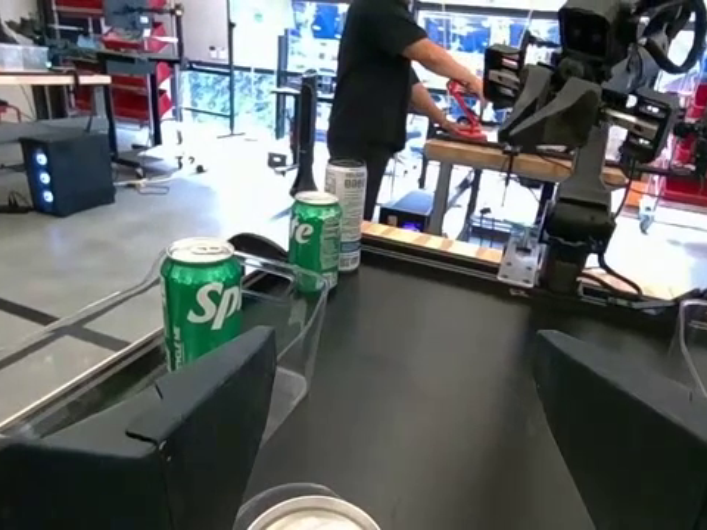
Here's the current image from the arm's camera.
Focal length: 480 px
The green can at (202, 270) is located 30.5 cm from the end effector's fingertips.
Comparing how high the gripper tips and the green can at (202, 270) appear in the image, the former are lower.
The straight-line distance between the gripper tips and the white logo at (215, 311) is 31.3 cm.
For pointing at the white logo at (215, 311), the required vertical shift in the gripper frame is down.
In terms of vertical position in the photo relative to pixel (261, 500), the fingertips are further up.
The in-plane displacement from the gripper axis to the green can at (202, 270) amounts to 13.9 cm left and 7.5 cm down.
